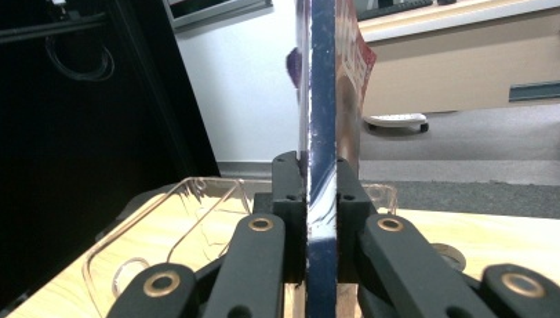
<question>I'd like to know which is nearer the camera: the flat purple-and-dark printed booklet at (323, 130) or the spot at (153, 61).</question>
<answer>the flat purple-and-dark printed booklet at (323, 130)</answer>
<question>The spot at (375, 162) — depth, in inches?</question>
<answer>approx. 62.9 in</answer>
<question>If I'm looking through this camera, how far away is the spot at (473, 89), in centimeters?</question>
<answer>approx. 118.2 cm</answer>
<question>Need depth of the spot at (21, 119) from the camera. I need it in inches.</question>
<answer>approx. 45.8 in</answer>
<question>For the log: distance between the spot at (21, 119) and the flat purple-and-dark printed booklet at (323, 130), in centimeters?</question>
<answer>approx. 150.1 cm</answer>
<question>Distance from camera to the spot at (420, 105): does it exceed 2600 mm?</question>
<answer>no</answer>
